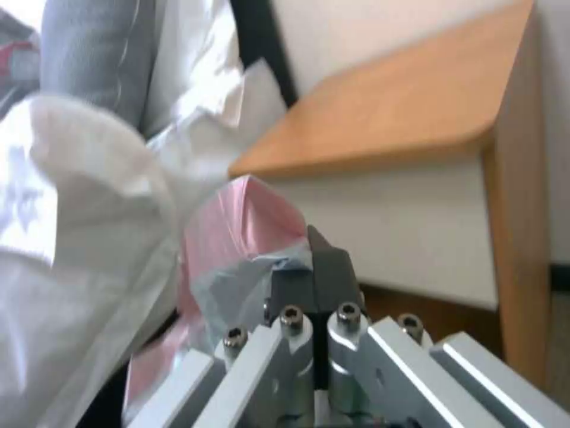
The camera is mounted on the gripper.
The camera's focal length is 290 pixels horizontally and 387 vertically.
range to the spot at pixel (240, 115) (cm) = 58.7
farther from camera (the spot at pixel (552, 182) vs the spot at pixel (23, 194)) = spot at pixel (552, 182)
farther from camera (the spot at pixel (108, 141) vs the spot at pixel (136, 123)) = spot at pixel (136, 123)
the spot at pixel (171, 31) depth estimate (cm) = 59.7
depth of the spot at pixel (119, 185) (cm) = 35.3
